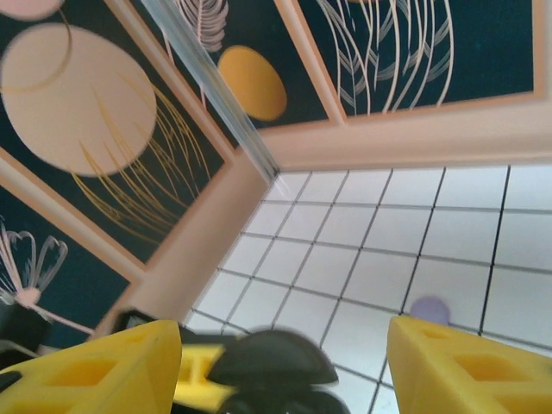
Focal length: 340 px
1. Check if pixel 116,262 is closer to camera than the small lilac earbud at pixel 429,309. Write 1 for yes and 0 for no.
0
